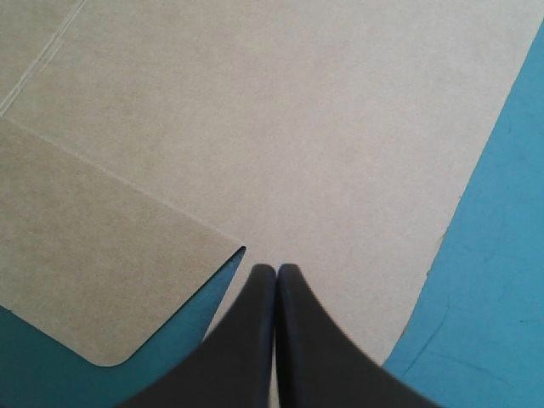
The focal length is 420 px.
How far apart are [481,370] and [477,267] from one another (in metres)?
0.06

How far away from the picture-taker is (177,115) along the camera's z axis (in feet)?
0.88

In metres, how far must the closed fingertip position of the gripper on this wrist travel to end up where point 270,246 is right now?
0.13

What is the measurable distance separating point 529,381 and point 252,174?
192mm

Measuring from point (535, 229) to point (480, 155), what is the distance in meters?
0.05

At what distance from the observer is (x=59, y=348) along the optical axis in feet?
0.79

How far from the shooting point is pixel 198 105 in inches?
10.63

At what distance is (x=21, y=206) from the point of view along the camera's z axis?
0.26 m

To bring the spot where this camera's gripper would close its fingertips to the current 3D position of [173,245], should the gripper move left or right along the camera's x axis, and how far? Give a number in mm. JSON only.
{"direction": "left", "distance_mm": 59}

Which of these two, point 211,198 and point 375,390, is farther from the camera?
point 211,198

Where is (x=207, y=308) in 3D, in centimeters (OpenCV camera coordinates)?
(-3.6, 7.2, 24.2)

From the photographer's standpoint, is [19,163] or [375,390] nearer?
[375,390]

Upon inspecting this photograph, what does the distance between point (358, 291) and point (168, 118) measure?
158 millimetres

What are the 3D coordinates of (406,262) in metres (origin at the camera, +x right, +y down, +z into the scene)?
(0.079, 0.045, 0.246)

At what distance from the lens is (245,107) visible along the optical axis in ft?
0.88

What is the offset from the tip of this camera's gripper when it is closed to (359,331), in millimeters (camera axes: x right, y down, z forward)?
(48, 50, 115)

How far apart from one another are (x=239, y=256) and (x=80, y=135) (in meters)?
0.13

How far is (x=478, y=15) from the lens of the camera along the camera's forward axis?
0.920ft

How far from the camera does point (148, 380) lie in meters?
0.23

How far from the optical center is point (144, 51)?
0.917ft

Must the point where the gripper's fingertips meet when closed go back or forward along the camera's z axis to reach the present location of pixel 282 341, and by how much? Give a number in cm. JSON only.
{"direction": "back", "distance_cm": 2.8}

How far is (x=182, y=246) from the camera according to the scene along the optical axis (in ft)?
0.82

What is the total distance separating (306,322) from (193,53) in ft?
0.76

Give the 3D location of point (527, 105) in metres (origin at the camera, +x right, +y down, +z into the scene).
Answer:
(0.160, -0.049, 0.265)

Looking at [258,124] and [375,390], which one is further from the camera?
[258,124]
